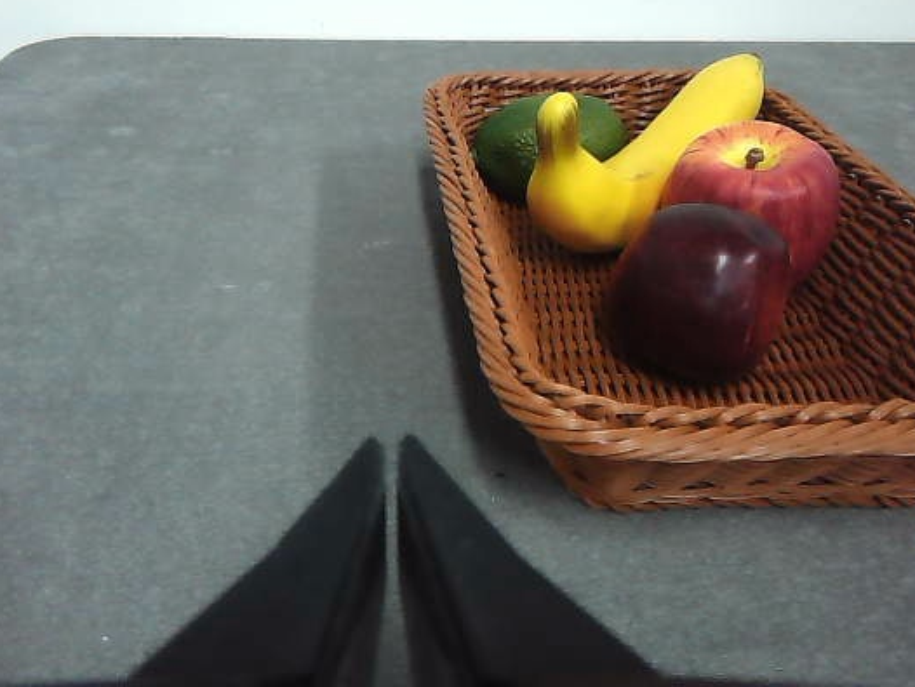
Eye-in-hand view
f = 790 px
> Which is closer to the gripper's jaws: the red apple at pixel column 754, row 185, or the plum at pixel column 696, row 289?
plum
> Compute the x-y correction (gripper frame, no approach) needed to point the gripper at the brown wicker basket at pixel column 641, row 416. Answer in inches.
right: 2.6, then down: 1.6
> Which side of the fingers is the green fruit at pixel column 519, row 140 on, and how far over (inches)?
right: 2.5
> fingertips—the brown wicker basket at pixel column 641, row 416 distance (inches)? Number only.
4.5
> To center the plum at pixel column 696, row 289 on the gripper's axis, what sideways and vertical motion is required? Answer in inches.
right: 4.2, then down: 1.3
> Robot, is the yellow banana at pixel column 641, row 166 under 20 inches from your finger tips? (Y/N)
Y
